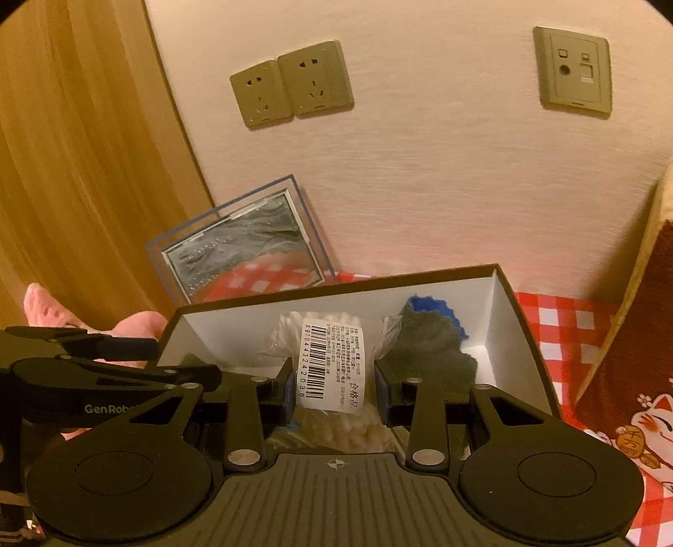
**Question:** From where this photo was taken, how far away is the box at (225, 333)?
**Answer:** ~34.5 centimetres

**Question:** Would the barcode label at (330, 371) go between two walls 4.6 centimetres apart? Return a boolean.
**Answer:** true

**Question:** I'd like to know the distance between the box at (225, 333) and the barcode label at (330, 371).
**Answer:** ~25.6 centimetres

